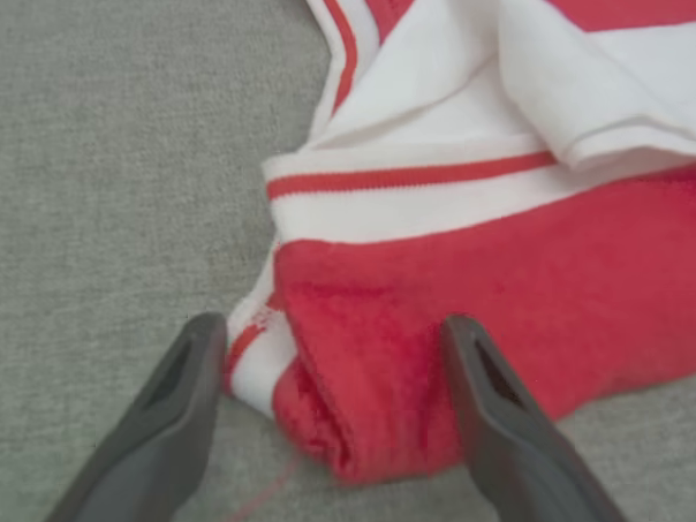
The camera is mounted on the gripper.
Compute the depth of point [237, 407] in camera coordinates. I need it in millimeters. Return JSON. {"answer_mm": 101}
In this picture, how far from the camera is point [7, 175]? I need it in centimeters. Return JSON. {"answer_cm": 13.0}
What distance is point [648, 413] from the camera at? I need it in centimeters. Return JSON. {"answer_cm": 10.5}
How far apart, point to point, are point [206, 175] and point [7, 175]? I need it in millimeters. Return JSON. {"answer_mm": 46}
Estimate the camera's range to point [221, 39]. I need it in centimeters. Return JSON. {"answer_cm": 16.6}
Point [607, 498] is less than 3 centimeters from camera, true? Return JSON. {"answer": false}
